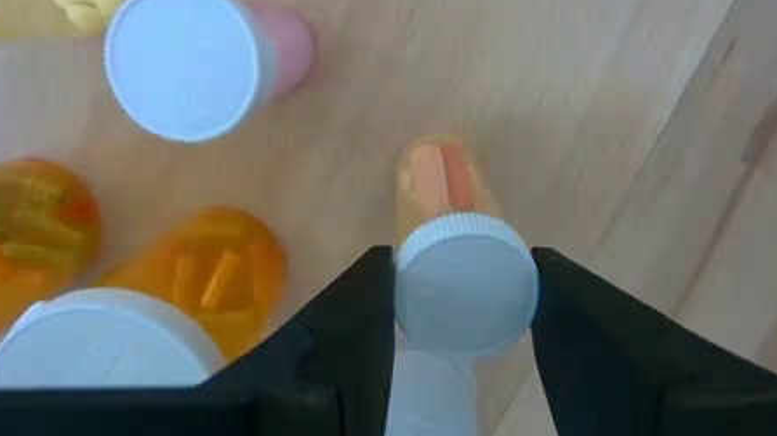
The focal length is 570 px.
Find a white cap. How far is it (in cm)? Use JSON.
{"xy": [188, 52], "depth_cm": 9.1}
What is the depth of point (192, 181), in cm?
16.0
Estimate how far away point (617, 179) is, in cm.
15.8
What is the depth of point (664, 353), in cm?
6.5
